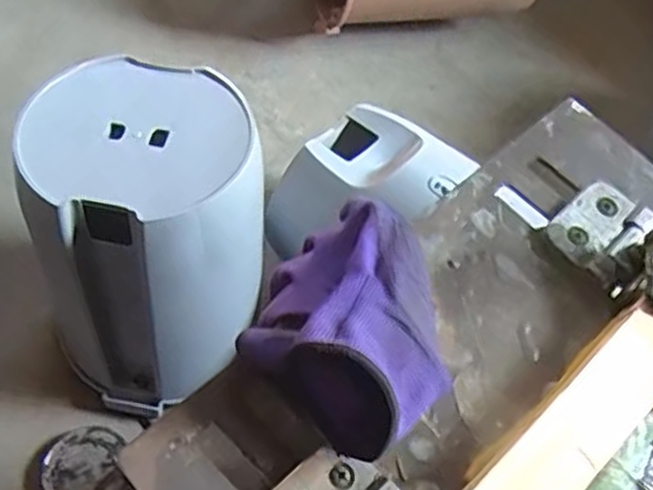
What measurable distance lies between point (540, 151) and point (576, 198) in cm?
4.0

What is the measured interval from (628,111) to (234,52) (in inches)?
29.96

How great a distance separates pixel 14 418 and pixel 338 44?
29.69 inches

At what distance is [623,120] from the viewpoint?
140.4 centimetres

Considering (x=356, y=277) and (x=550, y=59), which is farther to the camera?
(x=550, y=59)

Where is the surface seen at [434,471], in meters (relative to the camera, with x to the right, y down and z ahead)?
(0.051, 0.109, 0.342)

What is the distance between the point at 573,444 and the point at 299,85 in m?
0.931

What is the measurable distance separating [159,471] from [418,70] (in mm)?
975

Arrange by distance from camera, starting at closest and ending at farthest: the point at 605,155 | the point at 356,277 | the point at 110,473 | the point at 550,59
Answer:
the point at 356,277 → the point at 605,155 → the point at 110,473 → the point at 550,59

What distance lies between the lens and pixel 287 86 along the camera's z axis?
1.177 metres

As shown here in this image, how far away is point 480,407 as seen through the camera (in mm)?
364

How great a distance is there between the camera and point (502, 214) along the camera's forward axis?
1.395ft

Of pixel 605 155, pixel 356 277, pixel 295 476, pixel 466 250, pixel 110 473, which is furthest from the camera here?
pixel 110 473

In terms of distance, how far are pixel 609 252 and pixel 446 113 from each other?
0.838 m

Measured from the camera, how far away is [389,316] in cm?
34.3

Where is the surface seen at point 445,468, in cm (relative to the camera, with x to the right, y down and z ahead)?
(5.7, 10.8, 34.4)

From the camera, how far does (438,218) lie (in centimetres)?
41.3

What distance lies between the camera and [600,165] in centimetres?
45.5

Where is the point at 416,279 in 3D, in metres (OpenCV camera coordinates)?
(0.044, 0.017, 0.354)

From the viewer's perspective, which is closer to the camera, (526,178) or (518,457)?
(518,457)

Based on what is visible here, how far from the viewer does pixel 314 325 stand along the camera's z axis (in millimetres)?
322

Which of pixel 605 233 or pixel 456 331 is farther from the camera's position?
pixel 605 233

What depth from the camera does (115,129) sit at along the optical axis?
0.640 metres
